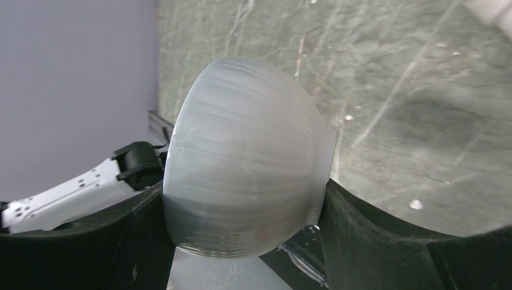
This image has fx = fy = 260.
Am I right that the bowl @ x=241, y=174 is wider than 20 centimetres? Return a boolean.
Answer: false
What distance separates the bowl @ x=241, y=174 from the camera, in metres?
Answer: The bowl @ x=241, y=174 sits about 0.104 metres away.
